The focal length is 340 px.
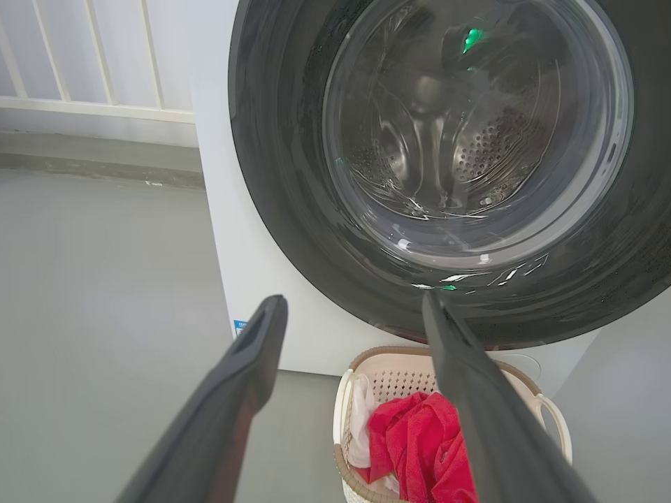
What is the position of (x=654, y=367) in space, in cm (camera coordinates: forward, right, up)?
(78.9, 82.8, -30.0)

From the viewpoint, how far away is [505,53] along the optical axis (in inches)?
14.76

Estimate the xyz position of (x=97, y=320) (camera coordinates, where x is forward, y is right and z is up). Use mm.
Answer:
(732, -491, -143)

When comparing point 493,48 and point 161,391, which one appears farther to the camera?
point 161,391

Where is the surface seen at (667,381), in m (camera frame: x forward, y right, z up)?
(0.752, 0.832, -0.326)

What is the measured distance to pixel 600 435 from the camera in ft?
2.023

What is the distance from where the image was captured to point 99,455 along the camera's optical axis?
0.517 m

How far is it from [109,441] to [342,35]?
655 millimetres

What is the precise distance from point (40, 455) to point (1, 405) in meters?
0.132

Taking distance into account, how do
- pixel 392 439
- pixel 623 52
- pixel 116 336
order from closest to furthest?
1. pixel 623 52
2. pixel 392 439
3. pixel 116 336

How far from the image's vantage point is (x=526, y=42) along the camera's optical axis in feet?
1.183

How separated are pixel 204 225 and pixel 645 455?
1225mm

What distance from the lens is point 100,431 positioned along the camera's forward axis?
546mm

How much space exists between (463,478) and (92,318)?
2.486ft

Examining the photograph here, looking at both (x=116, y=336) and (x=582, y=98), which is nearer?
(x=582, y=98)

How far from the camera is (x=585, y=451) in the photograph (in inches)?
23.01

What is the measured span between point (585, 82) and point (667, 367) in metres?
0.881

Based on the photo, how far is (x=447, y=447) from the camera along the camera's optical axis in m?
0.446

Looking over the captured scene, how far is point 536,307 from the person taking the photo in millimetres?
435

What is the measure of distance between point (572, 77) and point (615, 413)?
71.0 cm

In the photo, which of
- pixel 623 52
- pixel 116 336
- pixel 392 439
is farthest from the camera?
pixel 116 336

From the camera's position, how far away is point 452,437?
0.450m
